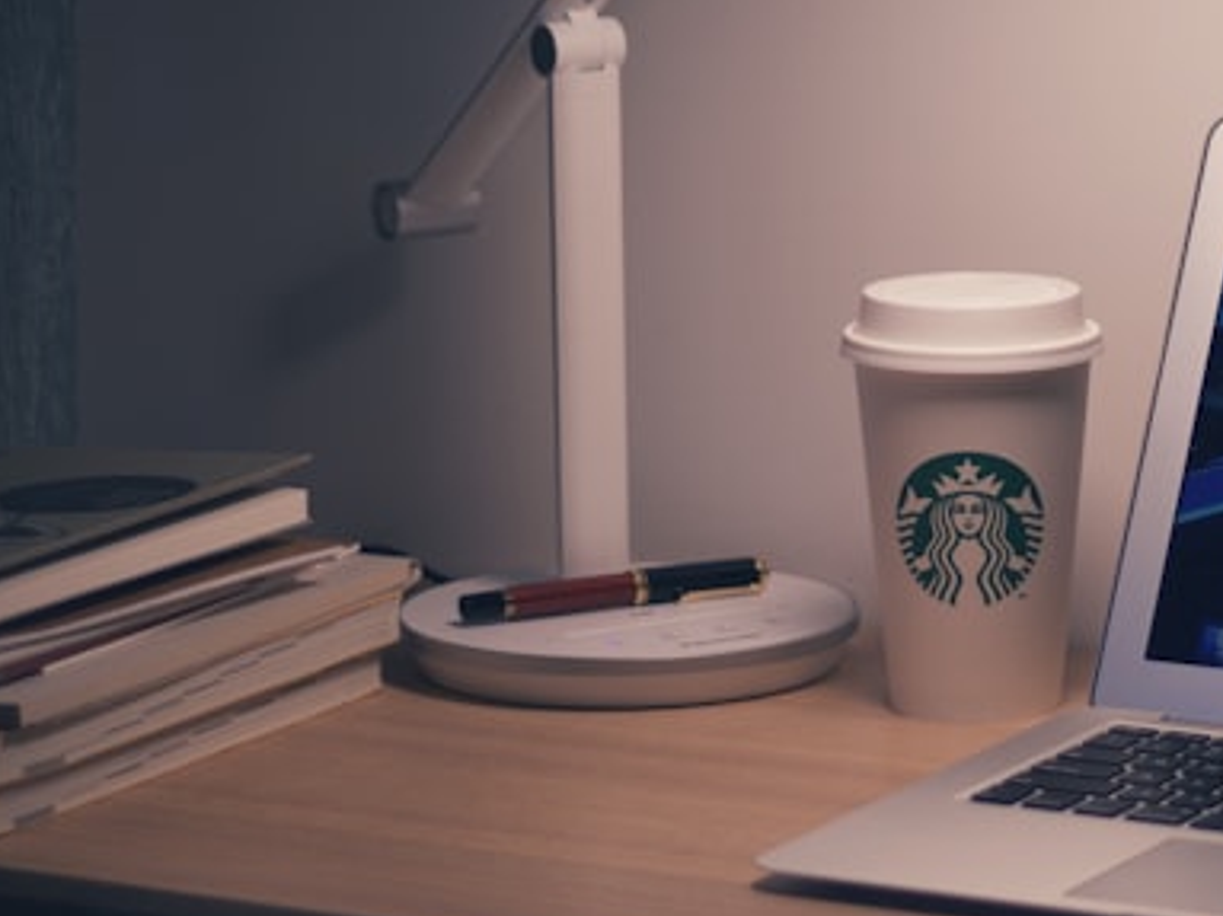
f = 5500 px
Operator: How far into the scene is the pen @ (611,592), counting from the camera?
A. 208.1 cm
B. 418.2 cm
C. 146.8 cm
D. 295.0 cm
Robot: A.
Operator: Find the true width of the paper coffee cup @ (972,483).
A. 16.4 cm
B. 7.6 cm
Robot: B.
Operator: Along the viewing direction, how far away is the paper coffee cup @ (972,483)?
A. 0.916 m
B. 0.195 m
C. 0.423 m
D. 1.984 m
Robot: D.
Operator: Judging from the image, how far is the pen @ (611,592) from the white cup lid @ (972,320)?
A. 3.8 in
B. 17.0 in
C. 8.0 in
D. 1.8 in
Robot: C.
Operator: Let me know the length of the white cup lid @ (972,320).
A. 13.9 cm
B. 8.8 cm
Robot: B.
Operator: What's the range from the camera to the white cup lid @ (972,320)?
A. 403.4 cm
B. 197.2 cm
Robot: B.
